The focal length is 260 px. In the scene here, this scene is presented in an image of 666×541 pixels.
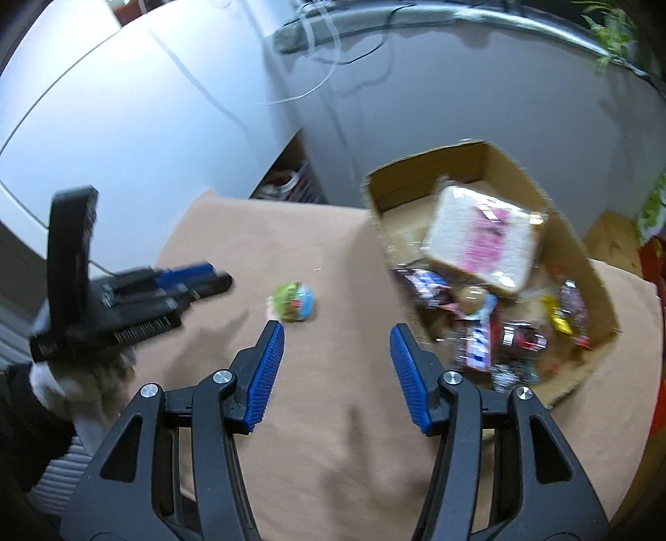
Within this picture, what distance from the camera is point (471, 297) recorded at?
186 mm

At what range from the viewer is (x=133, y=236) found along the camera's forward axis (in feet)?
1.143

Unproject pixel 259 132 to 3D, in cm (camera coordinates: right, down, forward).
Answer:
(-18.8, -32.7, 57.0)

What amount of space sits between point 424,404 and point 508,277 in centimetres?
16.9

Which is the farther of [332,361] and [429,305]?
[332,361]

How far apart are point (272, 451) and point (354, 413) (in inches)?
3.72

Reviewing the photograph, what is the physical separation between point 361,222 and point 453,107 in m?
0.422

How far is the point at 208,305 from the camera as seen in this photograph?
0.307 meters

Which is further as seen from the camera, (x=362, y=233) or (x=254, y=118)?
(x=254, y=118)

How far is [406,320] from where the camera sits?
0.233m

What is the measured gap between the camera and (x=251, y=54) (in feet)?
1.462

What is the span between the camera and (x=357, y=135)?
0.663 meters

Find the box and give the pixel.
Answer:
(587, 269)

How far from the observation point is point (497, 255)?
192 mm

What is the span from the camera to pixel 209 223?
1.275 feet

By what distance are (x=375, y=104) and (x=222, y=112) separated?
0.366 meters

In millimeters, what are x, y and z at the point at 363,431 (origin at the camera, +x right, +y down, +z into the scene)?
(26, 151, 192)

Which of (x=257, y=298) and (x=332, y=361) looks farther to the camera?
(x=257, y=298)
